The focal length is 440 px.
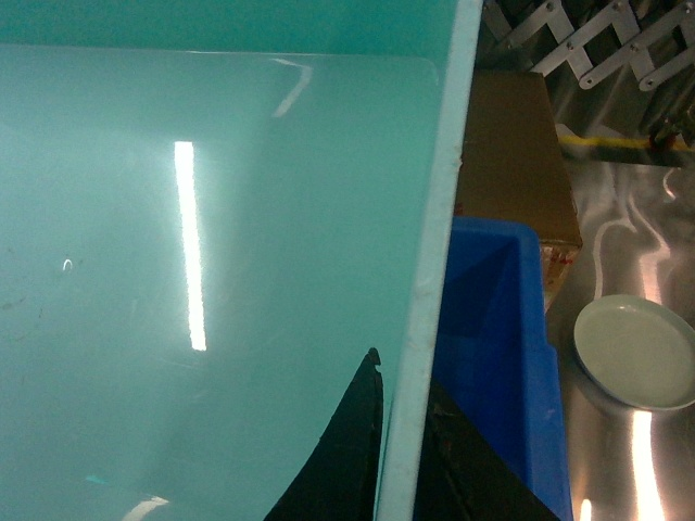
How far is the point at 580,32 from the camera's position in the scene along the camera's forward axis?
2.715 feet

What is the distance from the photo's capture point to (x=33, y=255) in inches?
7.57

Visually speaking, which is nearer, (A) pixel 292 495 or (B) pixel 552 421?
(A) pixel 292 495

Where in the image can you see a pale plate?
(636,353)

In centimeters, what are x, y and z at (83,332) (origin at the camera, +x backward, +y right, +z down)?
(-18.2, -11.3, 2.7)

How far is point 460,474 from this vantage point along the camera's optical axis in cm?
6.8

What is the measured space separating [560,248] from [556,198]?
0.096m

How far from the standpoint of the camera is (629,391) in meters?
0.642

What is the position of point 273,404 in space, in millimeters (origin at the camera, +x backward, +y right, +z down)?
(-160, -30, 50)

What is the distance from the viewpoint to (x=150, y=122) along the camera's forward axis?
0.638 feet

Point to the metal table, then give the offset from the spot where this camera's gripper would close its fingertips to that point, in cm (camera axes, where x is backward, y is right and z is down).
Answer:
(619, 217), offset (-76.6, 52.1, -12.5)

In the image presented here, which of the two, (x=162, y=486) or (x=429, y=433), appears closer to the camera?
(x=429, y=433)

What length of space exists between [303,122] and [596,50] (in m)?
0.919

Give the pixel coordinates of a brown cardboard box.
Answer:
[512,152]

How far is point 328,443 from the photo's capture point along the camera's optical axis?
72 millimetres

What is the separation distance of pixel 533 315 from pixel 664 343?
0.514m

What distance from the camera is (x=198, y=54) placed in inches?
7.66

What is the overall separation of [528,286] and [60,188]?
308 millimetres

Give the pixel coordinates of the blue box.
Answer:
(497, 315)

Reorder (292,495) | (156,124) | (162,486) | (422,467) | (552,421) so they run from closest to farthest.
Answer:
1. (292,495)
2. (422,467)
3. (162,486)
4. (156,124)
5. (552,421)

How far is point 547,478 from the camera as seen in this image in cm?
25.3
